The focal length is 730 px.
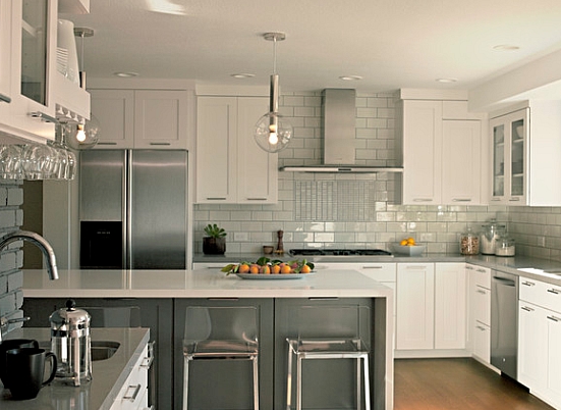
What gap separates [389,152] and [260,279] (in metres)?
3.19

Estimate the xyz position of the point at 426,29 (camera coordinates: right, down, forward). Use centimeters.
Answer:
(94, -113, 470)

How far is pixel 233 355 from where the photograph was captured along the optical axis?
13.7ft

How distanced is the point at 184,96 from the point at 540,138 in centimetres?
320

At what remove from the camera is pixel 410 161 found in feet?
23.5

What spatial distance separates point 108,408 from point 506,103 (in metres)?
5.32

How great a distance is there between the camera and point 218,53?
18.3 ft

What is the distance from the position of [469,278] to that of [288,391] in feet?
9.93

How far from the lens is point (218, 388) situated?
458 centimetres

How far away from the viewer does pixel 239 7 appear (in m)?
4.26

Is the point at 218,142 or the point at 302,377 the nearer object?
the point at 302,377

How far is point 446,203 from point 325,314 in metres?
3.06

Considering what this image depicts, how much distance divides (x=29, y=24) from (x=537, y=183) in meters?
5.24

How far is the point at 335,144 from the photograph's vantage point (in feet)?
23.4

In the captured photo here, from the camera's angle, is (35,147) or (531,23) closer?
(35,147)

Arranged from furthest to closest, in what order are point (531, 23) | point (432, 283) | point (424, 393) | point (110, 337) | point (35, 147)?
point (432, 283), point (424, 393), point (531, 23), point (110, 337), point (35, 147)

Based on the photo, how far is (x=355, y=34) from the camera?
4.87 meters

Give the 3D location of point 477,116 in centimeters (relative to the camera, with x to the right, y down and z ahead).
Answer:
(195, -87, 723)

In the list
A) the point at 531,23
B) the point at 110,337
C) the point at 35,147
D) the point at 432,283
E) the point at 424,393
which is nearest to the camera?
the point at 35,147

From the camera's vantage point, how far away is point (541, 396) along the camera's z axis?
211 inches

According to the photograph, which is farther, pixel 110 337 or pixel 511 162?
pixel 511 162

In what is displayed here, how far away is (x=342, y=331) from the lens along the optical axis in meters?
4.58

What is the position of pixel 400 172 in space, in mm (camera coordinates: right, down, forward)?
(1196, -319, 7246)
